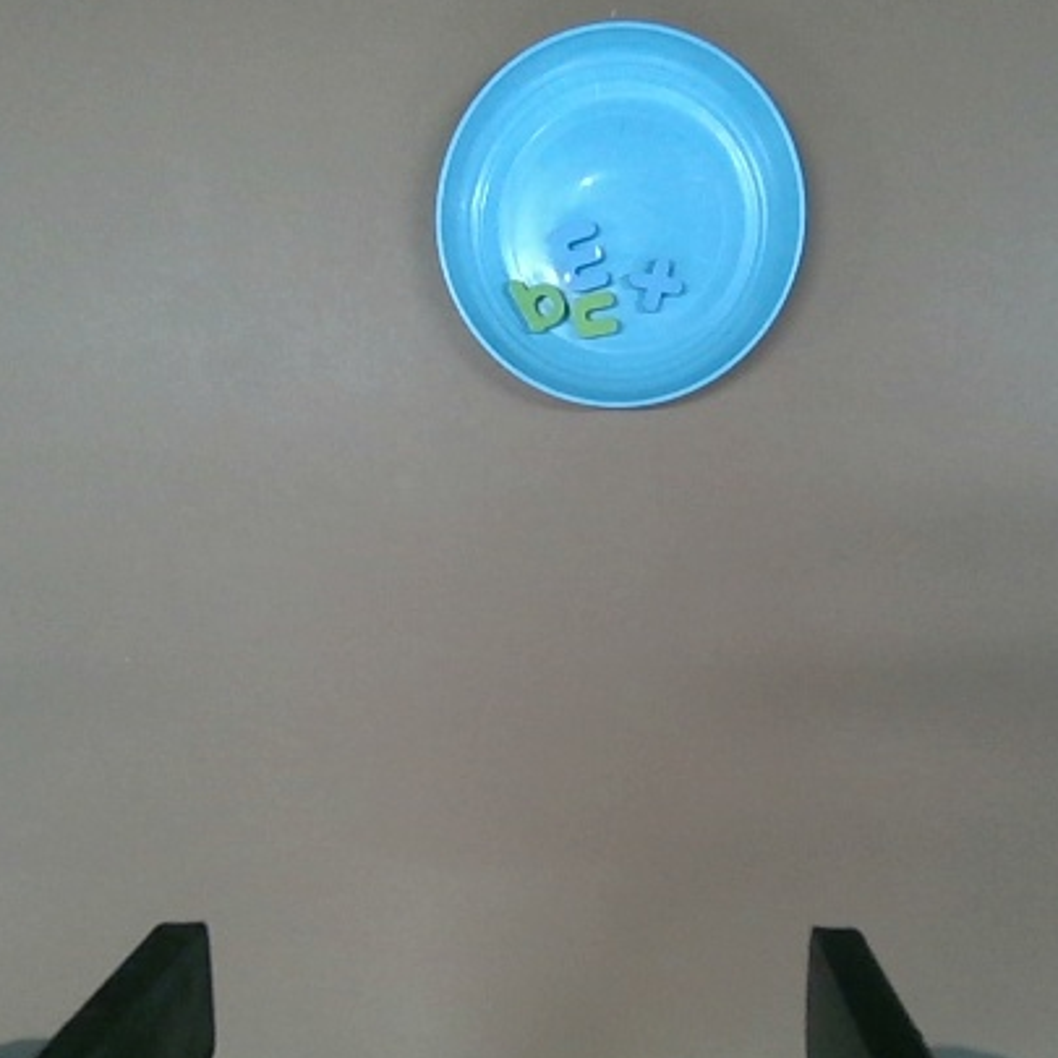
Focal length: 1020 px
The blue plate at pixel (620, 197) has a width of 0.20 m.
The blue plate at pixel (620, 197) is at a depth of 0.56 m.
